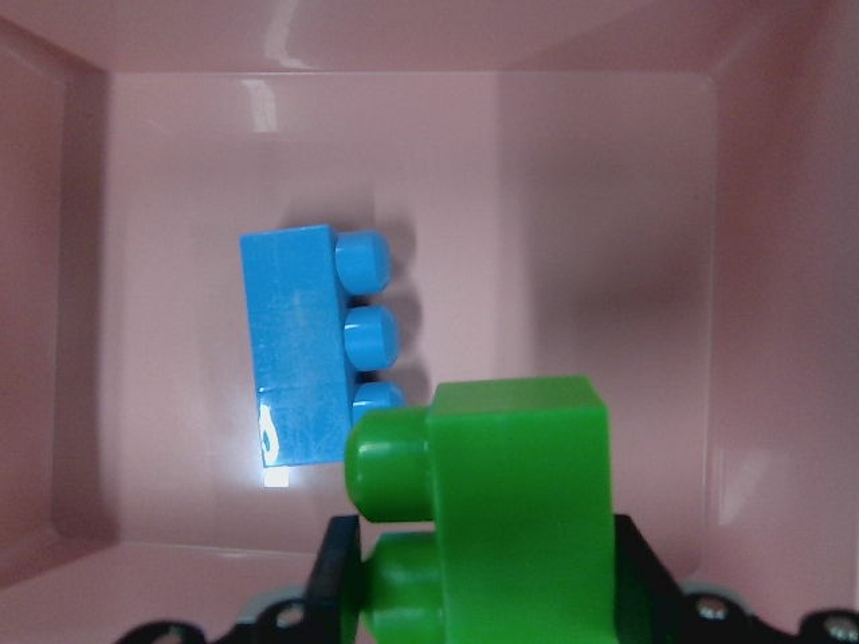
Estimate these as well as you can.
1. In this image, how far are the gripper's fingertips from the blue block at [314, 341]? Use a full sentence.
The gap from the gripper tips to the blue block at [314, 341] is around 4.7 in.
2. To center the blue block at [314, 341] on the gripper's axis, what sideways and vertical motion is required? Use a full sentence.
The in-plane displacement from the gripper axis to the blue block at [314, 341] amounts to 2.3 in to the left and 1.6 in up.
